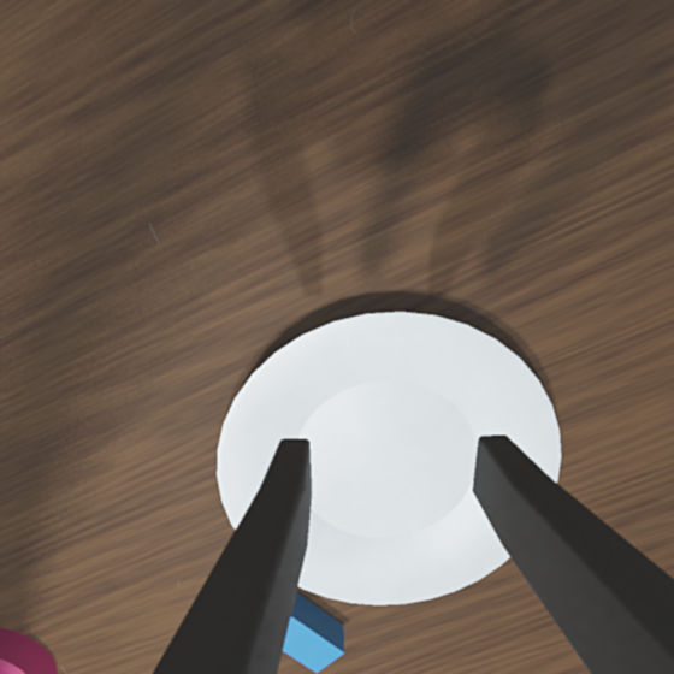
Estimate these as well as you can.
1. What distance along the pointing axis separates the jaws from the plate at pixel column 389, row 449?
3.8 inches
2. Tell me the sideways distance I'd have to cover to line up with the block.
1.4 inches to the left
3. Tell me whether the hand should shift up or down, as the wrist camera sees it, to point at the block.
Down
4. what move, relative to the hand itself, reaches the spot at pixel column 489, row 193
2.5 inches to the right, 3.7 inches up, 4.0 inches forward
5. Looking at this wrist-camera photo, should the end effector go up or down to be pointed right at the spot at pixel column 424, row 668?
Down
